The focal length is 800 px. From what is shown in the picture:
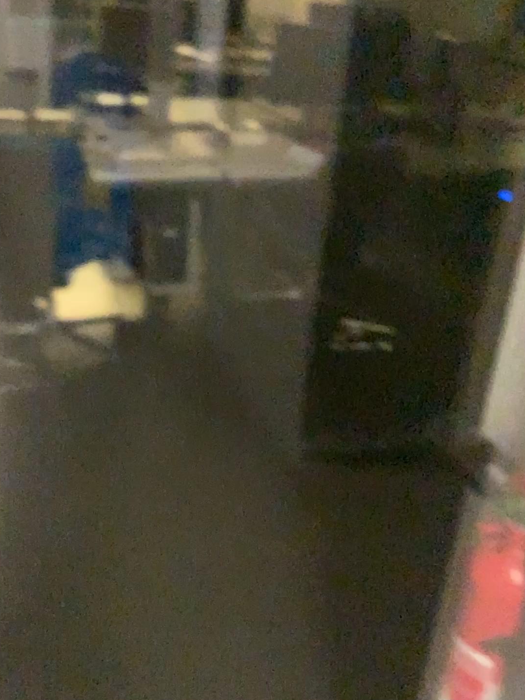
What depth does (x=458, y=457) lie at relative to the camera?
2.44 meters

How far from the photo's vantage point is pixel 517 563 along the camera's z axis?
960 mm

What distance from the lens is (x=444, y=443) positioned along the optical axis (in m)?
2.84

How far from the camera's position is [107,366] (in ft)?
10.4

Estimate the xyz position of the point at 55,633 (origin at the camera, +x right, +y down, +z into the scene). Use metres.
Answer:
(-0.48, 0.67, 1.87)

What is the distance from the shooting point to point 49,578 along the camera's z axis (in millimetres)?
2040

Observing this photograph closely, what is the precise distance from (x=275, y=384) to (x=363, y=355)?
0.52 m

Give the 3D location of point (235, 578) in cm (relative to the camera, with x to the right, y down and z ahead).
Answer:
(-7, 60, 212)

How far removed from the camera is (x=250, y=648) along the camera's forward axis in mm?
1905

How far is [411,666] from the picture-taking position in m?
1.90

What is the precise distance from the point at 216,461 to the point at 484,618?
1735mm

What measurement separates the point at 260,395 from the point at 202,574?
108 cm

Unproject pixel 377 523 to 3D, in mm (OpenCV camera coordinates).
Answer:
(346, 521, 2422)

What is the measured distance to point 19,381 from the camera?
2.97 metres

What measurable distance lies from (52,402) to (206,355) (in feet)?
2.49

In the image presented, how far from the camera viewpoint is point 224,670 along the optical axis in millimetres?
1832
